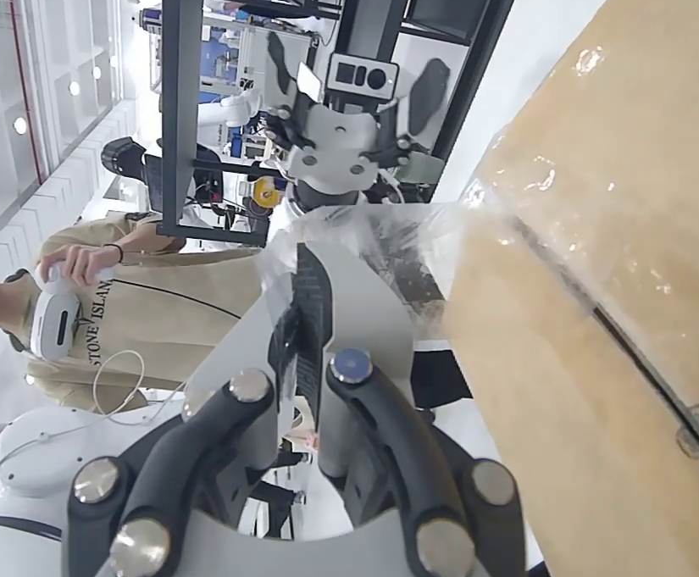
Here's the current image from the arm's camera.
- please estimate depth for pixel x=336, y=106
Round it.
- 37 cm.
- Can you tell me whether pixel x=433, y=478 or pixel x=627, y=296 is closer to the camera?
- Pixel x=433, y=478.
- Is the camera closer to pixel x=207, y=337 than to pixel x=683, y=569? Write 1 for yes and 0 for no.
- 0
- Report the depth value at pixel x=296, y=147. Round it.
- 31 cm.
